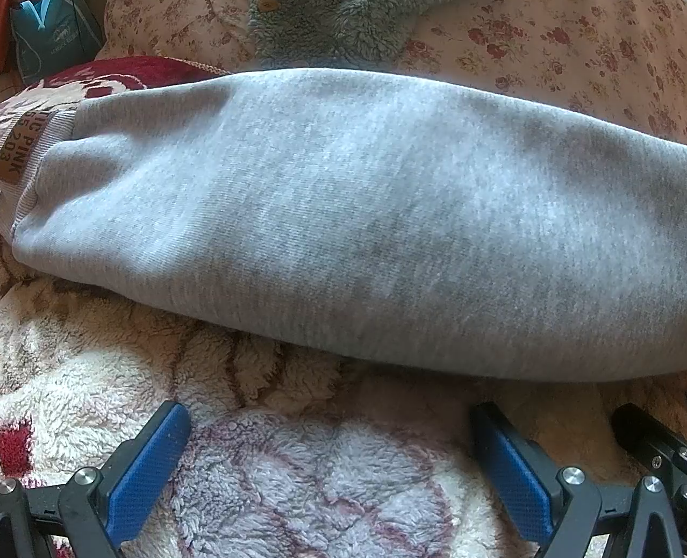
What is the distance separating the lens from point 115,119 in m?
0.141

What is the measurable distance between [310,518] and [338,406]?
0.040 meters

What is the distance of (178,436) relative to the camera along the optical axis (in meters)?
0.089

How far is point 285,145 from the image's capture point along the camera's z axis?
0.109m

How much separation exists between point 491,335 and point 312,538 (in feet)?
0.252

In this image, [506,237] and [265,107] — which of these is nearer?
[506,237]

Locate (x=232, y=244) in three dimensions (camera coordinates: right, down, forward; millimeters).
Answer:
(-35, -11, 101)

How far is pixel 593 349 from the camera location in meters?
0.076

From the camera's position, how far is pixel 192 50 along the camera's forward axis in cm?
34.4

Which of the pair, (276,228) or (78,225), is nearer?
(276,228)

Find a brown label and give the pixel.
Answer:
(18,152)

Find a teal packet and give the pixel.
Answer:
[45, 32]

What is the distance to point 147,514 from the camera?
6.1cm

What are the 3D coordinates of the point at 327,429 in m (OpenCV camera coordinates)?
(-0.005, 0.049, 0.099)

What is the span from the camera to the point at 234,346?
0.125 m

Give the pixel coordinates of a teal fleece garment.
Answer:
(342,1)

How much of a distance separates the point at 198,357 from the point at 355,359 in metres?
0.063

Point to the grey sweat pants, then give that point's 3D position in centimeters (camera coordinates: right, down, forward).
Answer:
(373, 226), at (0.9, -1.5, 9.3)

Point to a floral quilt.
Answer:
(572, 37)

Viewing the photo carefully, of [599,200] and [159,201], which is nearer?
[599,200]

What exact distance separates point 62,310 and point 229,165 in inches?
5.14

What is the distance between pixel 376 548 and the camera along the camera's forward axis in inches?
2.66
